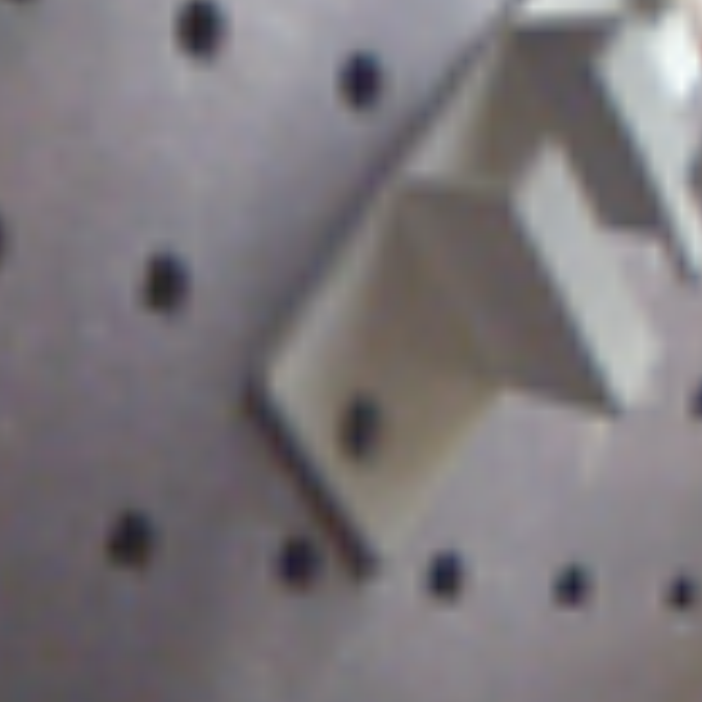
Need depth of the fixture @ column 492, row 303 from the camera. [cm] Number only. 18
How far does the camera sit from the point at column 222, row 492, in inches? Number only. 7
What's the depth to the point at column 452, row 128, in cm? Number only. 19
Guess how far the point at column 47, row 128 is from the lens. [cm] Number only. 16
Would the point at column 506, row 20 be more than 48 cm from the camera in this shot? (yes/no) No
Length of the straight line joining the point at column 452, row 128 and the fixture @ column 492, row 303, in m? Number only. 0.02
